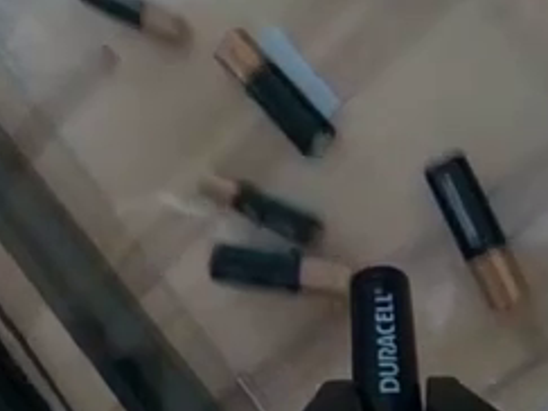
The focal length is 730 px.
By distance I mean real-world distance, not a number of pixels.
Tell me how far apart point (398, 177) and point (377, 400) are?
0.153 m

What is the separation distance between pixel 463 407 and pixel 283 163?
170 millimetres

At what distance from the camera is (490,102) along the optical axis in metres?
0.236

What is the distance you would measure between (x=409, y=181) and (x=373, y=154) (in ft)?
0.050

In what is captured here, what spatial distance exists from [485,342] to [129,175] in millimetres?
139

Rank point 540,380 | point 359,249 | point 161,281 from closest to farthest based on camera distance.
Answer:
point 540,380
point 359,249
point 161,281

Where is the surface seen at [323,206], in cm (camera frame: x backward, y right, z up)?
(-24.8, 1.7, -0.1)

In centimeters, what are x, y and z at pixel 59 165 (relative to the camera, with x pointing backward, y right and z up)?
(-28.1, -8.0, 1.4)

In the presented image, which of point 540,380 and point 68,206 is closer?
point 540,380

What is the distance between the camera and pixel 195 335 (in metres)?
0.257

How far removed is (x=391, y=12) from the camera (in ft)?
0.817

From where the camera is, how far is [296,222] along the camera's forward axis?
0.241 metres

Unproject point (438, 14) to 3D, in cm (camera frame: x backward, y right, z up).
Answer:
(-24.4, 5.4, 6.2)

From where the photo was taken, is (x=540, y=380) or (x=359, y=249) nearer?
(x=540, y=380)

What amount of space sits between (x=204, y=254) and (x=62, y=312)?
5.8cm

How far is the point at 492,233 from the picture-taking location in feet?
0.720

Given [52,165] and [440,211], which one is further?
[52,165]

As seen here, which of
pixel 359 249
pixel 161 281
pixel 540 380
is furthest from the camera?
pixel 161 281

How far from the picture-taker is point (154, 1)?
0.907 feet

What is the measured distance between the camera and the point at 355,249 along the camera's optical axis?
0.243m

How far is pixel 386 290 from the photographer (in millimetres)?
105

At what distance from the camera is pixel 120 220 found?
271mm
